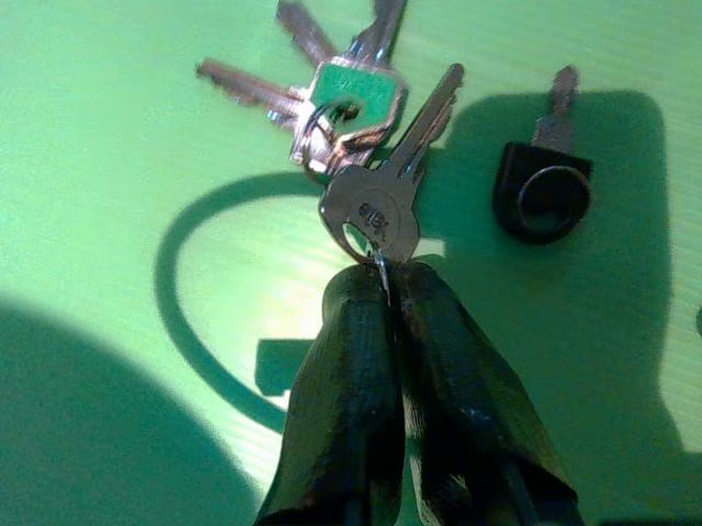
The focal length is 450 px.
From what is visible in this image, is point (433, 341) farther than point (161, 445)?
No

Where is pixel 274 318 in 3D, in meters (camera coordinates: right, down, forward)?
(-0.020, 0.014, 0.112)

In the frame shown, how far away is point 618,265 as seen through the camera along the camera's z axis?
0.110m

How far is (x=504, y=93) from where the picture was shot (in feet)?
0.365

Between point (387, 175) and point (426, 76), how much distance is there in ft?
0.094

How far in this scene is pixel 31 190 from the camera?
0.395ft

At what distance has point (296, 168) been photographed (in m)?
0.111

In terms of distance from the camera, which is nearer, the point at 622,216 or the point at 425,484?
the point at 425,484

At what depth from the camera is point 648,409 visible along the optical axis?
0.109 meters

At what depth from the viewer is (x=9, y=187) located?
12.1cm

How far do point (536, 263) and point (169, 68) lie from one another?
0.107 m

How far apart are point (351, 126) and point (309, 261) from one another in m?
0.035

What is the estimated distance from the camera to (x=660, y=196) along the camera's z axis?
11.0cm

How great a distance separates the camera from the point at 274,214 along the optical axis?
0.112 metres

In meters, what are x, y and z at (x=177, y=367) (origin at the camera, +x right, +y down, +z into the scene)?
(-0.046, 0.028, 0.116)

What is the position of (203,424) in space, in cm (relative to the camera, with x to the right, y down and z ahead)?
(-3.8, 4.2, 11.4)

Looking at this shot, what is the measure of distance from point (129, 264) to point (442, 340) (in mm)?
88

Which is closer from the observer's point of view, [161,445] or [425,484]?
[425,484]

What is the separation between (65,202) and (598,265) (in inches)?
5.51

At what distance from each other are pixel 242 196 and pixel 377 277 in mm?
45

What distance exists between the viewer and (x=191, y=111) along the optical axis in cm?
11.4
